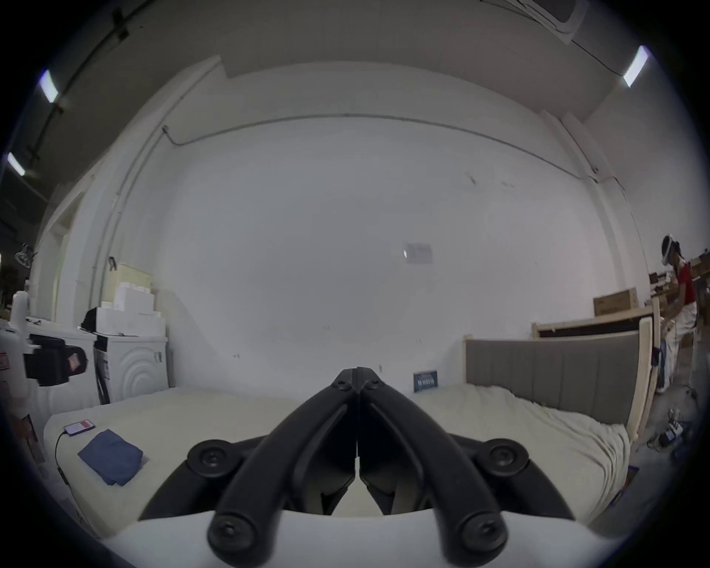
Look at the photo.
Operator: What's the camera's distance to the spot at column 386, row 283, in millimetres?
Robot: 1433mm.
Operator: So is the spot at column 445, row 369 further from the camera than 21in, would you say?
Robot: Yes.
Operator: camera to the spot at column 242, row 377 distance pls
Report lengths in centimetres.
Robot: 121.8cm.
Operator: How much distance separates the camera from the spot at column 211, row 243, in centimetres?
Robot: 142.9cm.
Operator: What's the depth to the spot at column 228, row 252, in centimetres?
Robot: 141.9cm.
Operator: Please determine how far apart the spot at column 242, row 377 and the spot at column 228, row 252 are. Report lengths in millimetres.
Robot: 928mm.
